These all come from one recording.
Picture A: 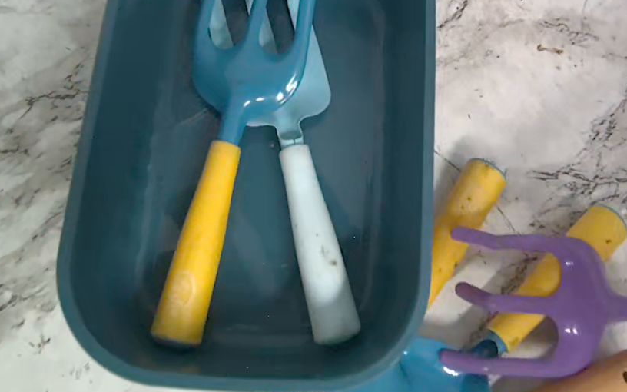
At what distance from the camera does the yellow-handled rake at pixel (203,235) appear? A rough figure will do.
Its depth is about 26 centimeters.
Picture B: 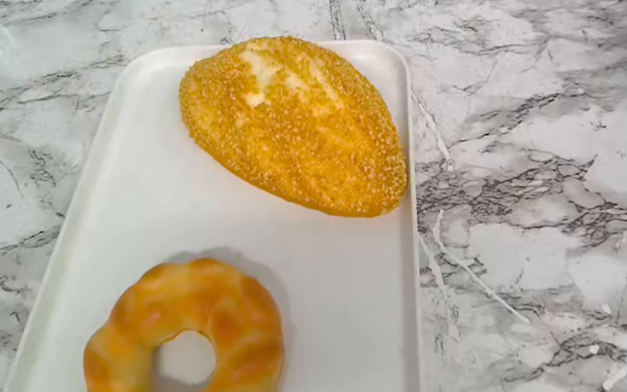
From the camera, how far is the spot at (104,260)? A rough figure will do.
Looks like 33 centimeters.
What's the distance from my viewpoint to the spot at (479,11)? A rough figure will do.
Maybe 39 centimeters.
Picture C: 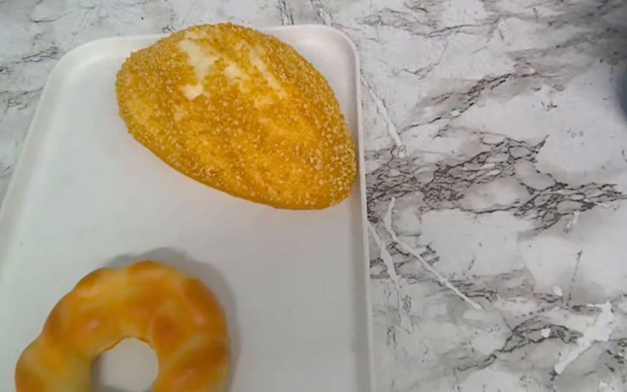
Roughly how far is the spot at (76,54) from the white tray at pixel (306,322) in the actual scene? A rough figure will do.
Straight line: 25 centimeters.
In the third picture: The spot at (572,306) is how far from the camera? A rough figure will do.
Looks like 27 centimeters.
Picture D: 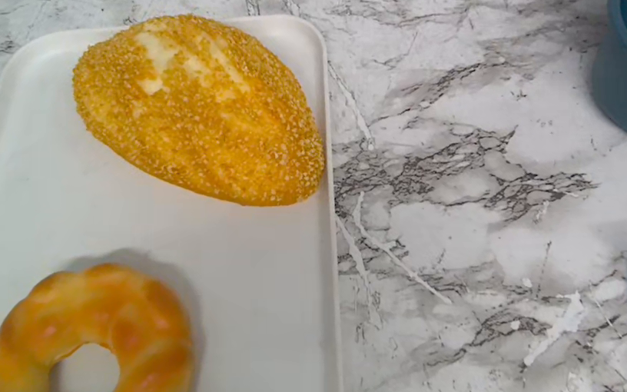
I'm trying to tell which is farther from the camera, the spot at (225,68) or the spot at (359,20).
My answer is the spot at (359,20).
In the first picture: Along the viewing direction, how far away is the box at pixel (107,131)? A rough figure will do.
Its depth is about 25 centimeters.
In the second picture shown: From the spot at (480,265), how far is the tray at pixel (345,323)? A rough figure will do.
Around 8 centimeters, point to point.
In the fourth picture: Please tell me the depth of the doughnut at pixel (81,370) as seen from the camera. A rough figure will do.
It's about 27 centimeters away.
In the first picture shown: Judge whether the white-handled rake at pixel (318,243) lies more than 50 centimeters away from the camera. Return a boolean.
false
